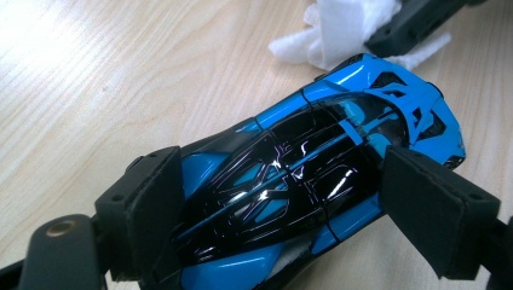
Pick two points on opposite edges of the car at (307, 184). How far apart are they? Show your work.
True size ≈ 6.2 cm
Edges: (267, 109), (339, 243)
Size in the image = √((339 − 267)² + (243 − 109)²) = 152 px
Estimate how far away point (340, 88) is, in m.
0.120
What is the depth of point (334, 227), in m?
0.097
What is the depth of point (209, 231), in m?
0.092
